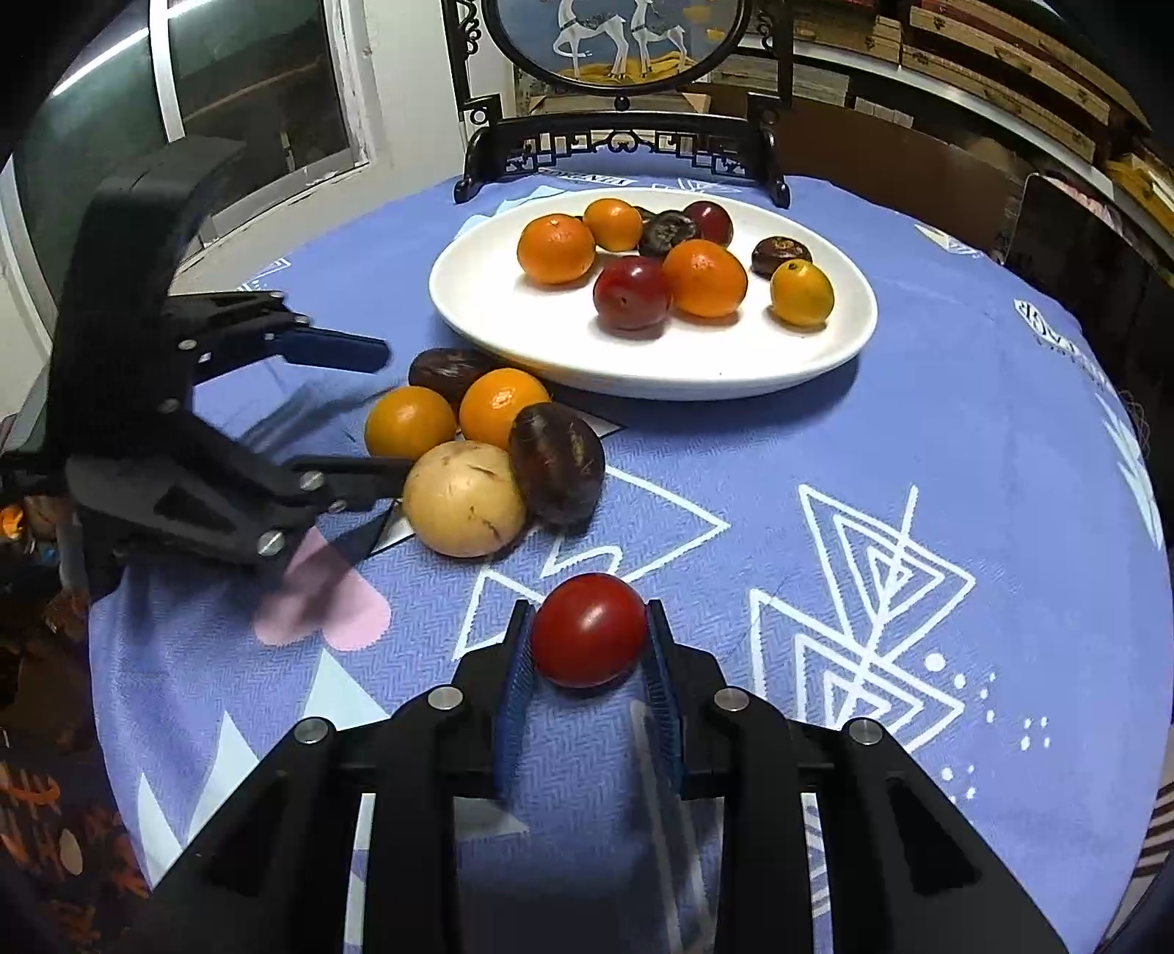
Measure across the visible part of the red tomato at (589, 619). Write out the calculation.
Physical span ≈ 2.9 cm
Opposite edges: (589, 573), (589, 687)
Span in pixels = 687 - 573 = 114 px
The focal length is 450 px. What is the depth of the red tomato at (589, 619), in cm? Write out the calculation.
Depth = focal length × physical span / span in pixels = 450 × 2.9 / 114 = 11.4 cm
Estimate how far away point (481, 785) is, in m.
0.06
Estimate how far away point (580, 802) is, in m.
0.10
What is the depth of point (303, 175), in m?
0.88
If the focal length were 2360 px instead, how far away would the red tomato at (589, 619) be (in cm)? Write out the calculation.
Depth = focal length × physical span / span in pixels = 2360 × 2.9 / 114 = 60.0 cm
